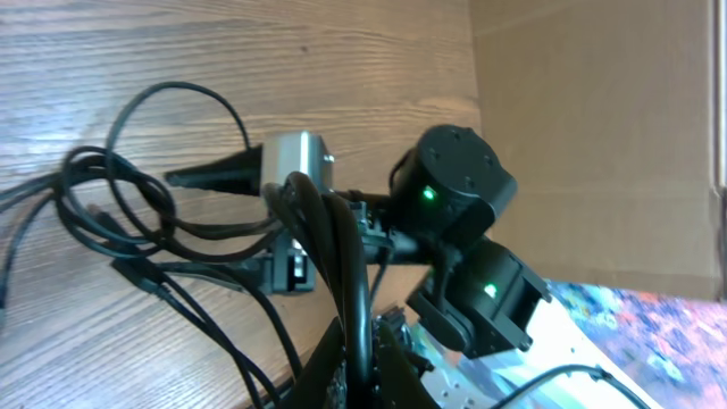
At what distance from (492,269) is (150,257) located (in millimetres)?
337

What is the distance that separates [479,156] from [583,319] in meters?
0.820

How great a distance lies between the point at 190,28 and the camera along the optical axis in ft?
1.378

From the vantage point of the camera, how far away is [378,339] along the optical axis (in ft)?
0.258

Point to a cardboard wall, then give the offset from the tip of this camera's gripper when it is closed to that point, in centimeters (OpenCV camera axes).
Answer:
(591, 136), offset (46.6, -17.4, 65.8)

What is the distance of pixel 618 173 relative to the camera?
0.735 m

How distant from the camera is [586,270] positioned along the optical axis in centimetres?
81.9

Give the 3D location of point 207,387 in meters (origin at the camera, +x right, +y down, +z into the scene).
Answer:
(-0.190, 0.221, 0.442)

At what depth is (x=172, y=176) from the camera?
25.7cm

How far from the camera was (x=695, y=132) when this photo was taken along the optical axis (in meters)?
0.646

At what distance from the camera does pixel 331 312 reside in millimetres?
579

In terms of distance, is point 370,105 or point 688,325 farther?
point 688,325

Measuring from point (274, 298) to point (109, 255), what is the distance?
0.693ft

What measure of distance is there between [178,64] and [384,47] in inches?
14.35

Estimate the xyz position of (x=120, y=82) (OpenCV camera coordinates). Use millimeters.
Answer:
(-249, -125, 373)

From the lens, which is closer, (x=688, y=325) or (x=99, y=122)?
(x=99, y=122)

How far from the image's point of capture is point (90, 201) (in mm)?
357

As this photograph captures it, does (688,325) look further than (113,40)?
Yes
